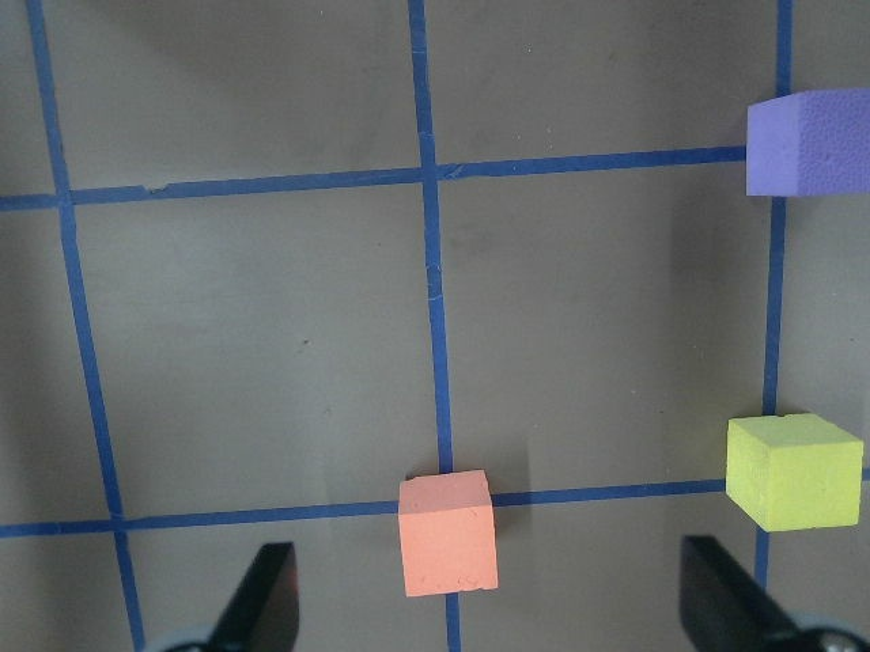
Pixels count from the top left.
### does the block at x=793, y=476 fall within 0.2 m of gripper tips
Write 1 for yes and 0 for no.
0

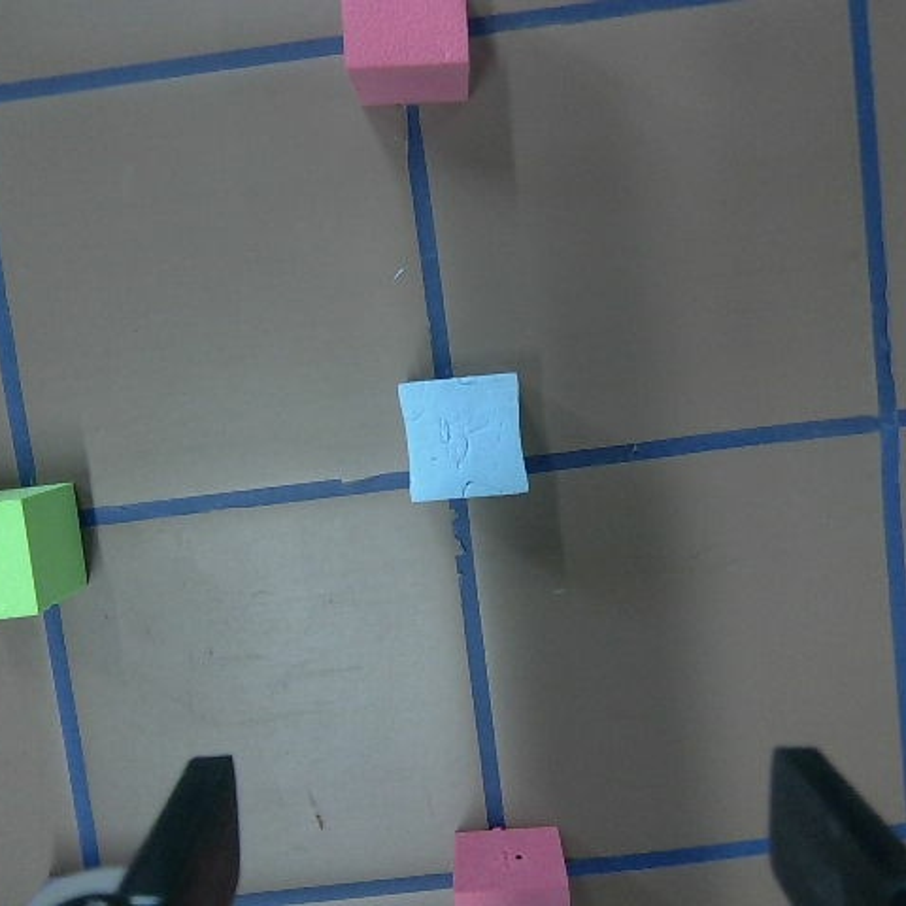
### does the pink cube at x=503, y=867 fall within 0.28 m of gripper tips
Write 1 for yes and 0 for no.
0

